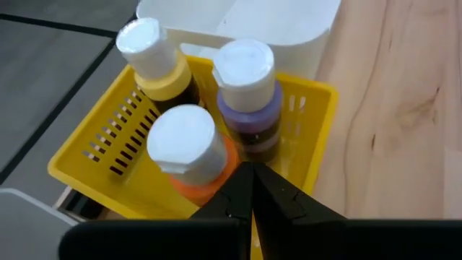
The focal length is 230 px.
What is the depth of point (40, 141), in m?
1.406
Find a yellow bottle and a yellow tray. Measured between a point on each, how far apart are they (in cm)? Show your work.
Yellow bottle: at (164, 79), depth: about 13.4 cm
Yellow tray: at (102, 163), depth: about 17.3 cm
Difference across the image: about 7.9 cm
Depth difference = 17.3 - 13.4 = 3.9 cm
Straight-line distance = sqrt(difference across the image^2 + depth difference^2) = sqrt(7.9^2 + 3.9^2) = 8.8 cm
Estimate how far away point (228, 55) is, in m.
0.100
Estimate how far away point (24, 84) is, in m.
1.714
